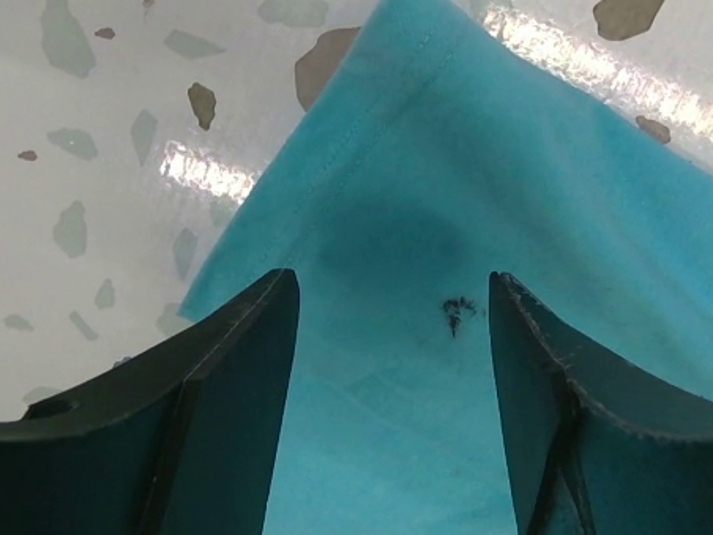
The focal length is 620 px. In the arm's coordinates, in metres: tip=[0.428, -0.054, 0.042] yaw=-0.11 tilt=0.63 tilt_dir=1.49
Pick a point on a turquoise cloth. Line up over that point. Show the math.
Turquoise cloth: at (444, 164)
Where the gripper would land: (397, 249)
Error right in the picture: about 0.012 m
Error up in the picture: about 0.025 m
Picture right, in the arm's axes = (cos(yaw), sin(yaw)) = (cos(-0.11), sin(-0.11)) = (0.994, -0.110)
Picture up, in the arm's axes = (-sin(yaw), cos(yaw)) = (0.110, 0.994)
Move = error right * picture right + error up * picture up = 0.012 * (0.994, -0.110) + 0.025 * (0.110, 0.994) = (0.015, 0.024) m
Goal = tip + move = (0.428, -0.054) + (0.015, 0.024) = (0.443, -0.030) m
Length of the move = sqrt(0.015^2 + 0.024^2) = 0.028 m
Lined up before moving (within 0.02 m)? 0.028 >= 0.02, so no
